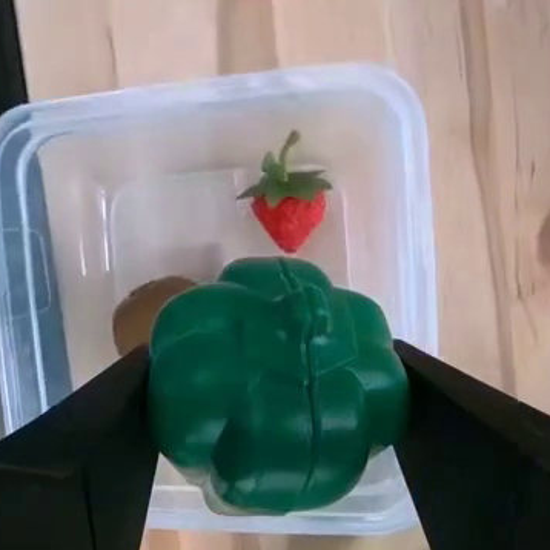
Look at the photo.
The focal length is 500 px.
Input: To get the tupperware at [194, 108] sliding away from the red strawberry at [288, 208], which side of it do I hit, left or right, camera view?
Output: right
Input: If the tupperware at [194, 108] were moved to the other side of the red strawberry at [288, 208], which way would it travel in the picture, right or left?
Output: right
